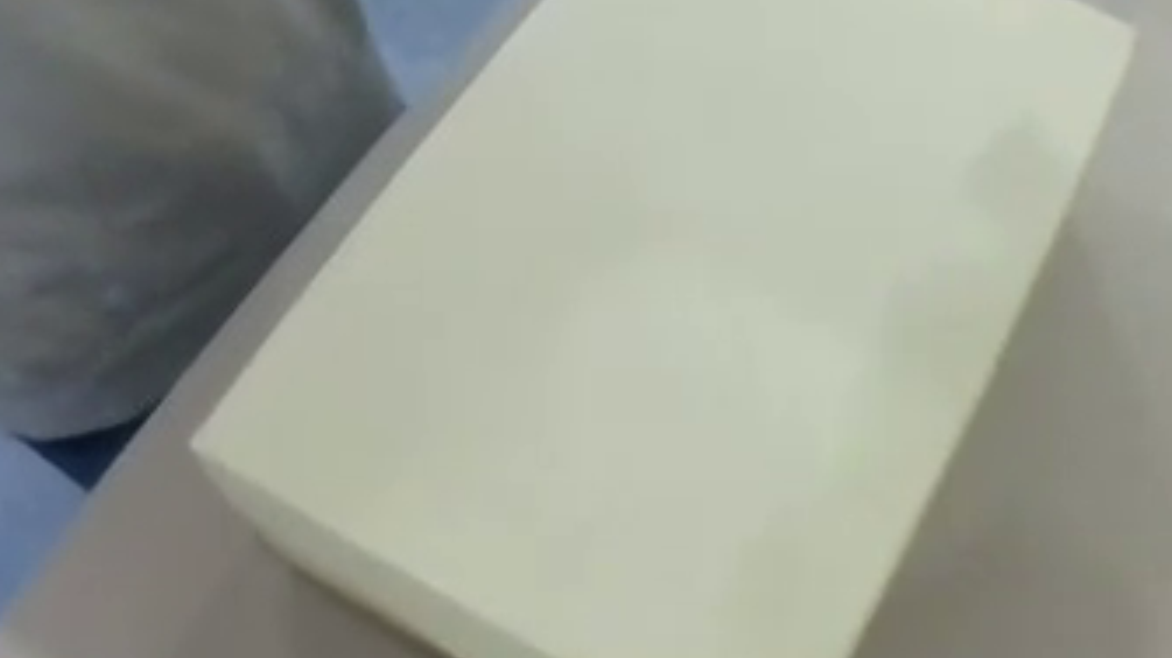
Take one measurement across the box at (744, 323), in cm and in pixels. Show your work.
Physical size: about 21.4 cm
Opposite edges: (414, 150), (959, 437)
Size in the image = sqrt((959 - 414)^2 + (437 - 150)^2) = 616 px
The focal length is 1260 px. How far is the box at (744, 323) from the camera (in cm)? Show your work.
Depth = focal length * physical size / size in the image = 1260 * 21.4 / 616 = 43.8 cm
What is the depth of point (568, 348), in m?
0.41
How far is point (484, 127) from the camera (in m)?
0.44
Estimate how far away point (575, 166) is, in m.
0.43
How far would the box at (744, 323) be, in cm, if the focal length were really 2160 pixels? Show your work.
Depth = focal length * physical size / size in the image = 2160 * 21.4 / 616 = 75.0 cm
